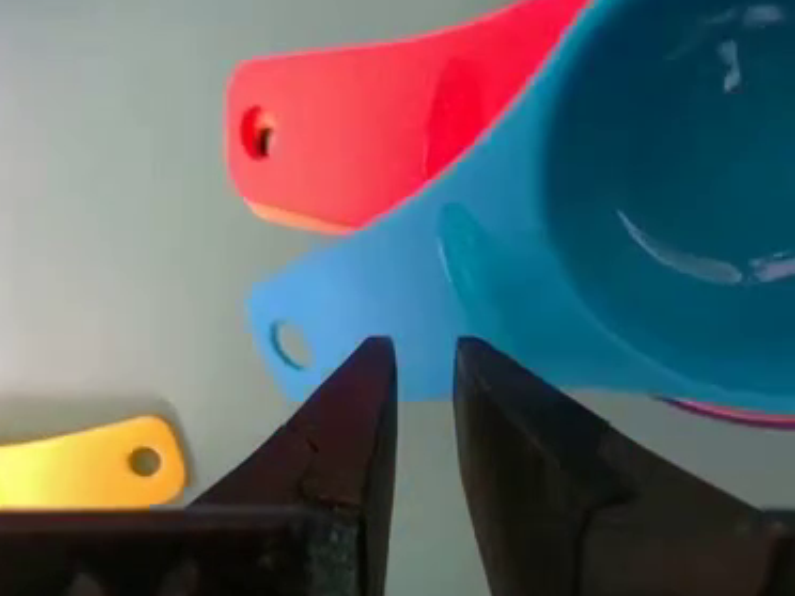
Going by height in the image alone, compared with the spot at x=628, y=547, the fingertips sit higher.
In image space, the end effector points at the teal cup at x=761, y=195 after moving up.
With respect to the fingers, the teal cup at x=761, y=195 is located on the right.
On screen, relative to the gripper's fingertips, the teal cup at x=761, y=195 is higher.
